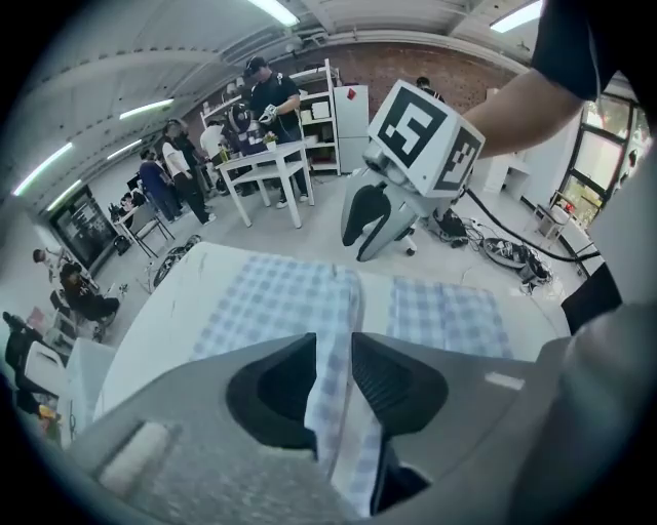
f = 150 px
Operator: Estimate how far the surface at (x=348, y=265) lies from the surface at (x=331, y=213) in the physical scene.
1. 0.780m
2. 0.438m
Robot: 1
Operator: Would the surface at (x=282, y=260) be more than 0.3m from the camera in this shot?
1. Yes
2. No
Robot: 2
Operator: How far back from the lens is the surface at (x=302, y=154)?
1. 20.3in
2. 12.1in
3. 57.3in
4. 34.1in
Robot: 3
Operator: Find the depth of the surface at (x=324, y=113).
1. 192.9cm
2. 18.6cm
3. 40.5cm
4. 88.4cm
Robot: 1
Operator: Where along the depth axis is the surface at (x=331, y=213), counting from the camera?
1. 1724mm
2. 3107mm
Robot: 1
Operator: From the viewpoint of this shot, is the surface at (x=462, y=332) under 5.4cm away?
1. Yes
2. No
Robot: 2
